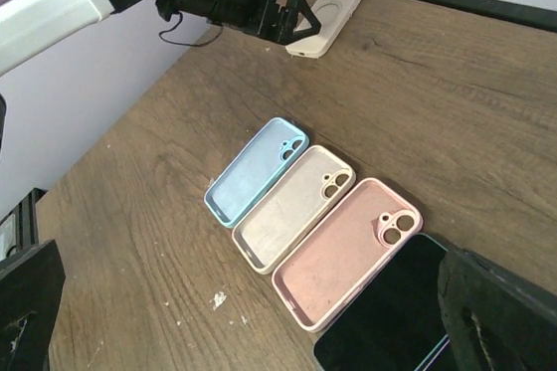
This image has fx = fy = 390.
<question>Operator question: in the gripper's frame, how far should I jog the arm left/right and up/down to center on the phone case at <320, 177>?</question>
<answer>right 0.073m / down 0.163m</answer>
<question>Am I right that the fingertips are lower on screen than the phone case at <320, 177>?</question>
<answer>yes</answer>
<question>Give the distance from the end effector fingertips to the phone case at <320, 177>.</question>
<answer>approx 0.356m</answer>
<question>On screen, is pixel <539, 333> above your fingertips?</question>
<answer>no</answer>
